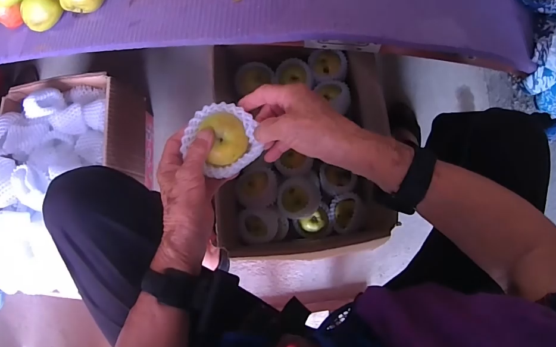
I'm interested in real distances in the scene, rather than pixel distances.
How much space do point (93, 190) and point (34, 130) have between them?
13.03 inches

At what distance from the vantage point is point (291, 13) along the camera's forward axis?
409 millimetres

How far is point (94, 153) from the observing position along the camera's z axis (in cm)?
59.9

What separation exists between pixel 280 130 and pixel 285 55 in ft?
1.522

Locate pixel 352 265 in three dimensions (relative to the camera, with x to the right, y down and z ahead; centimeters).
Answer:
(16.7, 19.9, 77.3)

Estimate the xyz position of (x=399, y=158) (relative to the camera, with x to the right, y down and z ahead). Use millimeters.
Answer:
(110, -13, 316)

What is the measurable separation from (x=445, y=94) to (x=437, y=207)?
64.7 cm

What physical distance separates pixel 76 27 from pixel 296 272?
644 millimetres

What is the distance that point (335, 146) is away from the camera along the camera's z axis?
0.330 metres

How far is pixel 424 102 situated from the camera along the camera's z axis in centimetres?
84.2

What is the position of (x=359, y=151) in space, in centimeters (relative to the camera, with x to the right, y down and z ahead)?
(7.4, -1.9, 32.5)

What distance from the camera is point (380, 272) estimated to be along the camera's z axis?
0.790 meters

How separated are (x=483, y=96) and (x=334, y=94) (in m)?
0.458

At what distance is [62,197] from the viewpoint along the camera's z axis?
1.194ft

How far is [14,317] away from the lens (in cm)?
76.6

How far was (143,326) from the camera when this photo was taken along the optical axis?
32.1 cm

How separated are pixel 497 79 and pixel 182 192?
0.828 m

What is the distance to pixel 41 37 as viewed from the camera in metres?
0.427
